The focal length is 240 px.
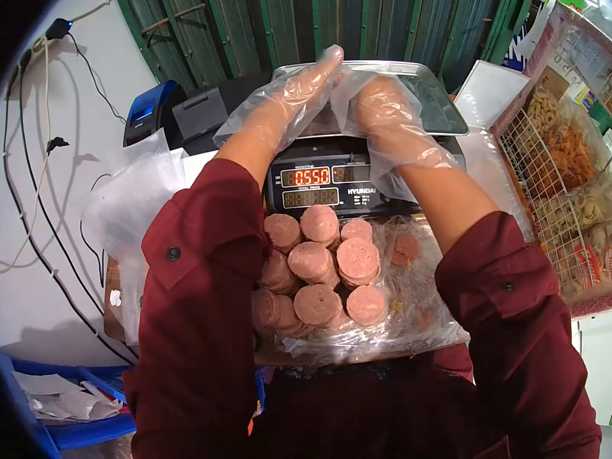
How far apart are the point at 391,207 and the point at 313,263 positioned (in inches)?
7.17

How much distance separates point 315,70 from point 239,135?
0.403 feet

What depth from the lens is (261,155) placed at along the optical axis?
221 millimetres

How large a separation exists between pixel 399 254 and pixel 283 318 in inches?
7.97

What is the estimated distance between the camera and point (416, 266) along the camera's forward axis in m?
0.332

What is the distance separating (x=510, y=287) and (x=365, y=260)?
149 millimetres

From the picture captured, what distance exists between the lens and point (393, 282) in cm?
33.1

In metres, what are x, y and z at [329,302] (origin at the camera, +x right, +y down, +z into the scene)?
(0.023, 0.075, 0.232)

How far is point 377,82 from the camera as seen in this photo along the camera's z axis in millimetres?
231

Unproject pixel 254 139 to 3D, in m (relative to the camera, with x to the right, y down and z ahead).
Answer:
(-0.053, -0.089, 0.220)

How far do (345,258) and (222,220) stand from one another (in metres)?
0.135

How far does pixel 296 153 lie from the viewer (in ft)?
1.126

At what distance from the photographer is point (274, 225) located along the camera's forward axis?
272mm

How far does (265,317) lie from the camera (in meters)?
0.238

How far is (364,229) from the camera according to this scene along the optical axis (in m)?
0.310

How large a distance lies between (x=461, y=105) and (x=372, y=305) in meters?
0.552

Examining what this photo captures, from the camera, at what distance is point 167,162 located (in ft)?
0.731

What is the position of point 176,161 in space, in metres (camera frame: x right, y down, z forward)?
(-0.187, -0.096, 0.290)
